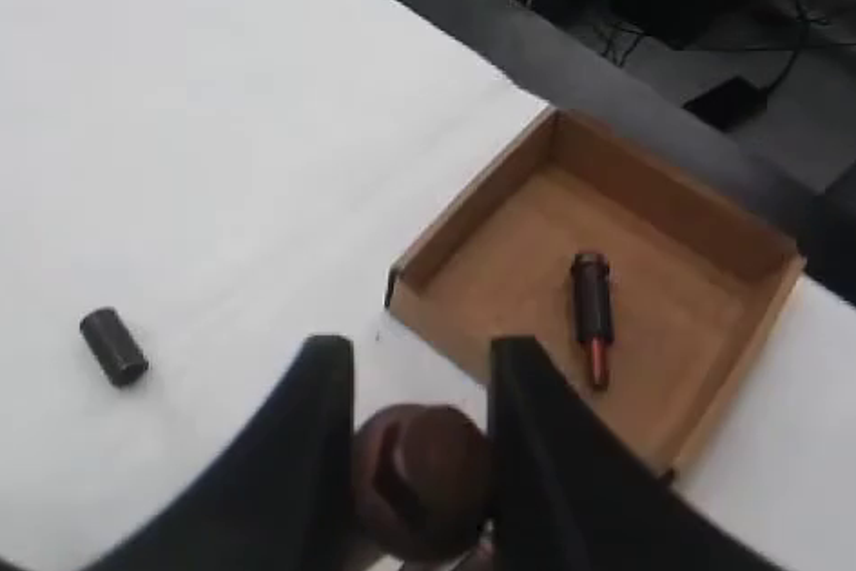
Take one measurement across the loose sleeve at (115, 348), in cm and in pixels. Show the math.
Physical size ≈ 3.8 cm
Edge pixels: (92, 310), (135, 382)
Size in the image = √((135 - 92)² + (382 - 310)²) = 84 px
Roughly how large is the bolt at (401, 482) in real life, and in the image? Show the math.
Physical size ≈ 1.7 cm
Edge pixels: (352, 480), (491, 486)
Size in the image = √((491 - 352)² + (486 - 480)²) = 139 px
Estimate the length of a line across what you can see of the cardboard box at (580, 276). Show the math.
Physical size ≈ 15.5 cm
Edge pixels: (455, 202), (743, 373)
Size in the image = √((743 - 455)² + (373 - 202)²) = 335 px
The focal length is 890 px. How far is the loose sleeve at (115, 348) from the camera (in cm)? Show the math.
Depth = focal length · physical size / size in the image = 890 · 3.8 / 84 = 40.3 cm
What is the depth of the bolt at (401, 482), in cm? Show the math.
Depth = focal length · physical size / size in the image = 890 · 1.7 / 139 = 10.9 cm
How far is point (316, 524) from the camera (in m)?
0.08
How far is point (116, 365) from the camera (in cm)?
39.5
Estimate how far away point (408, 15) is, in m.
0.59
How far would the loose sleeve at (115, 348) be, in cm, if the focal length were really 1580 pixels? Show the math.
Depth = focal length · physical size / size in the image = 1580 · 3.8 / 84 = 71.5 cm
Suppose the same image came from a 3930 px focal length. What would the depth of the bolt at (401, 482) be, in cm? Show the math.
Depth = focal length · physical size / size in the image = 3930 · 1.7 / 139 = 48.1 cm
